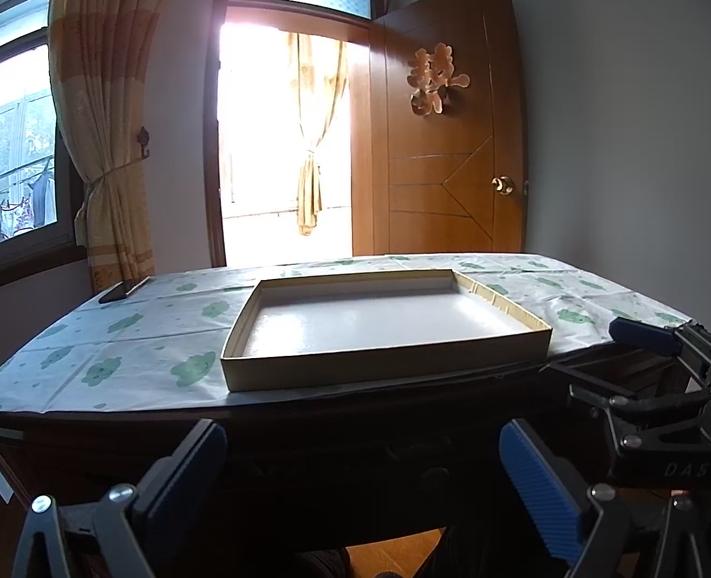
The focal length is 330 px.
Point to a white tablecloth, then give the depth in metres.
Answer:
[128, 348], 0.301 metres

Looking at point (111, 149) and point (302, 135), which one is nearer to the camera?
point (111, 149)

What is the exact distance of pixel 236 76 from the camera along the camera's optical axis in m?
1.940

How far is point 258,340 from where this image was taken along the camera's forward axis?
33.4cm

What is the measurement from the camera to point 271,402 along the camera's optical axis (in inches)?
8.57

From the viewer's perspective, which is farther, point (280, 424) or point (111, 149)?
point (111, 149)

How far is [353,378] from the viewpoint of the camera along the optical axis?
0.236m

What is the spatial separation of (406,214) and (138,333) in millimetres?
1248

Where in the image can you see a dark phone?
[125,290]

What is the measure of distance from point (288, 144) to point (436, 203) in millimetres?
1498

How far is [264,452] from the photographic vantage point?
0.207 m

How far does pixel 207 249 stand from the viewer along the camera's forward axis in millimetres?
1237

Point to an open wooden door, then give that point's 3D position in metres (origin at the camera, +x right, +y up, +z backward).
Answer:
(447, 164), at (0.352, 0.494, -1.202)

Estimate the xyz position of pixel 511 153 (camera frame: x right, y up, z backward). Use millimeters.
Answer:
(527, 481, -985)

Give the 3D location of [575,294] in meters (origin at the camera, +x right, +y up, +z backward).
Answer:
(0.368, 0.002, -0.469)

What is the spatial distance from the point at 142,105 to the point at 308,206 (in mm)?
1656

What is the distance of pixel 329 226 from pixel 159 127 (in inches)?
67.61

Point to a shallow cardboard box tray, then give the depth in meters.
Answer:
(371, 364), 0.236 meters

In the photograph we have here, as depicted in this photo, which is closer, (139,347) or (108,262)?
(139,347)

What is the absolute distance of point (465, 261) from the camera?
72.2 centimetres

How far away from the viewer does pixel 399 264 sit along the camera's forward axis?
67.4 cm
